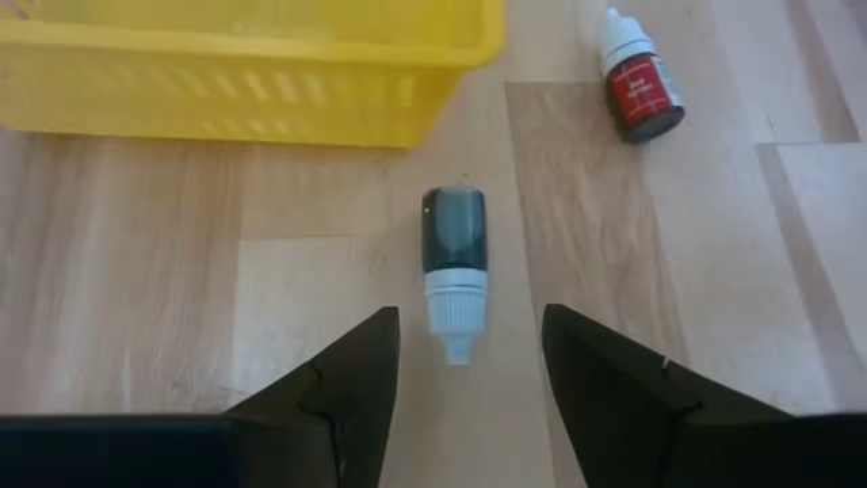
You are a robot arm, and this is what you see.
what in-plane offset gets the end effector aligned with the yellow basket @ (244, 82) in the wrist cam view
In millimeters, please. left by 55 mm, then up by 57 mm
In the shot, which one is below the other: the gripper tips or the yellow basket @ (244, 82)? the gripper tips
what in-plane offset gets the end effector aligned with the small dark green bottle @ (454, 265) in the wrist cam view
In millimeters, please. left by 5 mm, then up by 10 mm
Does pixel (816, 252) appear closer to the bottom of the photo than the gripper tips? no
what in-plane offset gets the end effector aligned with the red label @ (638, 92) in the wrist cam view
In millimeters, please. right by 55 mm, then up by 54 mm
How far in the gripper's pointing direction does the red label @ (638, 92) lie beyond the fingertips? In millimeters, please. 54 mm
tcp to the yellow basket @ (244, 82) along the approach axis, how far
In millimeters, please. 11 mm
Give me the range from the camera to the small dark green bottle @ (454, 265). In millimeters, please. 120 mm
